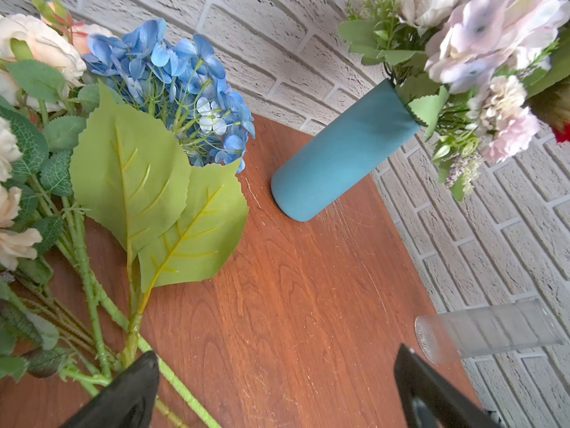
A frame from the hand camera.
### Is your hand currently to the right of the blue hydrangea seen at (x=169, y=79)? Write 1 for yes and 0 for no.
1

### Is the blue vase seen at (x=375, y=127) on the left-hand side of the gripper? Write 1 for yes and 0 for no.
0

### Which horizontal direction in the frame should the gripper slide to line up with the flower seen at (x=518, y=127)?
Right.

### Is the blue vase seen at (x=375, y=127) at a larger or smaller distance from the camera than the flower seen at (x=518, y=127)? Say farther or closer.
Farther.

